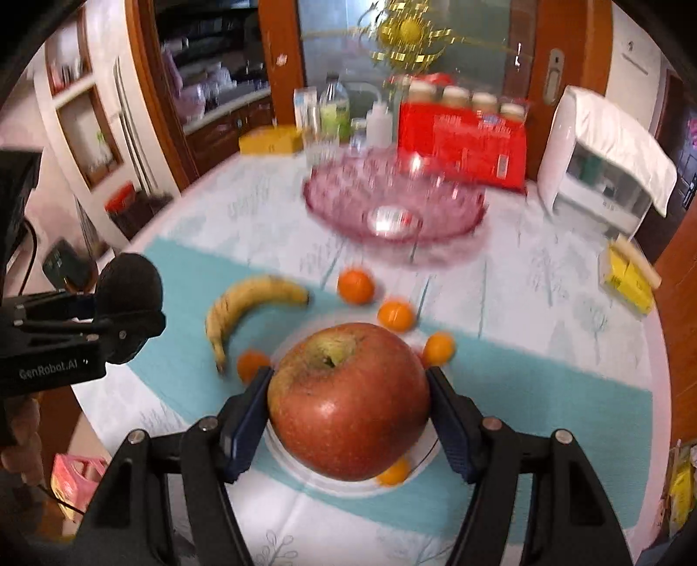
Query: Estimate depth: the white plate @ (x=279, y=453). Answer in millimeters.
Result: 225
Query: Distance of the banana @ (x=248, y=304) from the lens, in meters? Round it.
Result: 0.31
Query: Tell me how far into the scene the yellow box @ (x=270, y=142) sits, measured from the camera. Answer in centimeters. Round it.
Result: 58
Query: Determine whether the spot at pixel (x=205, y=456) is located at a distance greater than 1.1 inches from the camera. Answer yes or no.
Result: yes
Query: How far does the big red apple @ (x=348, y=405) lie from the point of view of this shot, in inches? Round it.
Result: 3
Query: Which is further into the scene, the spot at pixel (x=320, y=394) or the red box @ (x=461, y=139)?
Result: red box @ (x=461, y=139)
